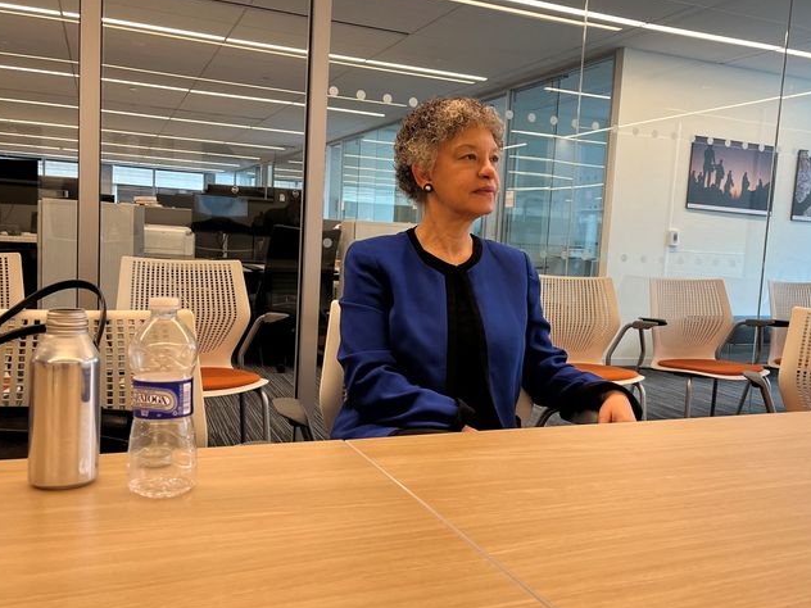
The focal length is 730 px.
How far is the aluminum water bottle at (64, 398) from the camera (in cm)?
87.4
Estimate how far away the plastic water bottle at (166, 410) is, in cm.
98.1
